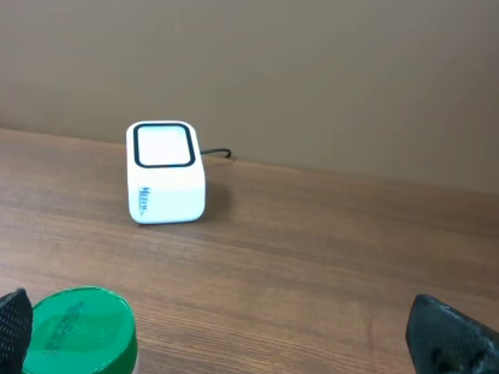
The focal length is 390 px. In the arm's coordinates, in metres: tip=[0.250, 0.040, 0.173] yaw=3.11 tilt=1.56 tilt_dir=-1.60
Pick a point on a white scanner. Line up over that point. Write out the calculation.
White scanner: pixel (166, 171)
Going straight down, the gripper lands: below the image
Offset right in the image: about -0.057 m
Offset up in the image: about 0.333 m
Image right, in the arm's axes = (cos(yaw), sin(yaw)) = (cos(3.11), sin(3.11)) = (-1.000, 0.032)
Image up, in the arm's axes = (-sin(yaw), cos(yaw)) = (-0.032, -1.000)
Move = offset right * image right + offset up * image up = -0.057 * (-1.000, 0.032) + 0.333 * (-0.032, -1.000) = (0.046, -0.335) m
Target = tip + move = (0.250, 0.040) + (0.046, -0.335) = (0.296, -0.295) m
Length of the move = sqrt(0.046^2 + (-0.335)^2) = 0.338 m
Lined up before moving (within 0.02 m)? 0.338 >= 0.02, so no
